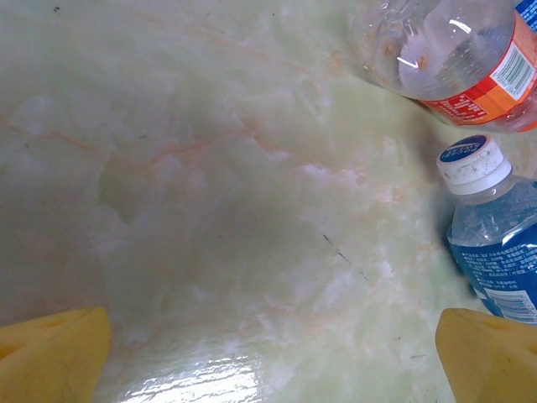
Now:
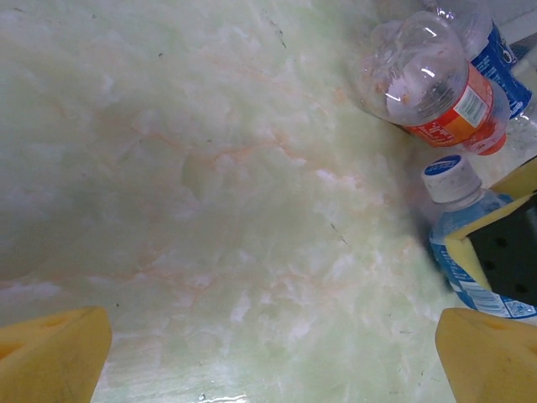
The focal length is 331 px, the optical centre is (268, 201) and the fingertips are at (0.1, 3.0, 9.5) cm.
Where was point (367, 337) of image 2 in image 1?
[370, 371]
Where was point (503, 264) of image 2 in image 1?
out of view
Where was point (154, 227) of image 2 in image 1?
[56, 272]
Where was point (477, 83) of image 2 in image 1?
[524, 39]
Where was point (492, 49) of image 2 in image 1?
out of view
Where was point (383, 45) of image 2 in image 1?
out of view
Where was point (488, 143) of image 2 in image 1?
[531, 117]
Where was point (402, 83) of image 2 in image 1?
[421, 42]
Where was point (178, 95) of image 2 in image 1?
[90, 71]
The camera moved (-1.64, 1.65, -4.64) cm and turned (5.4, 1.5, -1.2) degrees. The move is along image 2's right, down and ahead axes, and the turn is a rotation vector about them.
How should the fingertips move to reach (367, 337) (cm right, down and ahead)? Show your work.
Match in image 1: (370, 371)
Lens distortion: small
With the camera's turn undone = (370, 371) rotated by (-5.4, -1.5, 1.2) degrees = (362, 413)
Parallax in y = 413 - 337 = 76 px
Pixels from centre = 413 - 201 = 212 px
Depth = (focal length · move down - pixels from centre · move ahead) / parallax = (331 · 1.65 - 212 · (-4.64)) / 76 = (546.15 - (-983.68)) / 76 = 1529.83 / 76 = 20.1 cm
Right of the camera ≈ 6.1 cm
Down from the camera ≈ 8.4 cm
From the fingertips = (right, down, depth) - fingertips = (6.1, 8.4, 20.1) - (0.1, 3.0, 9.5) = (6.0, 5.4, 10.6) cm
Would closing now pinch that exact spot? no
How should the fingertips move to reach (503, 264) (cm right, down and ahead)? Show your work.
Match in image 1: out of view, so can't triangulate
Depth ≈ 17.2 cm
Right of the camera ≈ 12.4 cm
Down from the camera ≈ 3.3 cm
From the fingertips = (right, down, depth) - fingertips = (12.4, 3.3, 17.2) - (0.1, 3.0, 9.5) = (12.3, 0.3, 7.7) cm
Would closing now pinch that exact spot? no
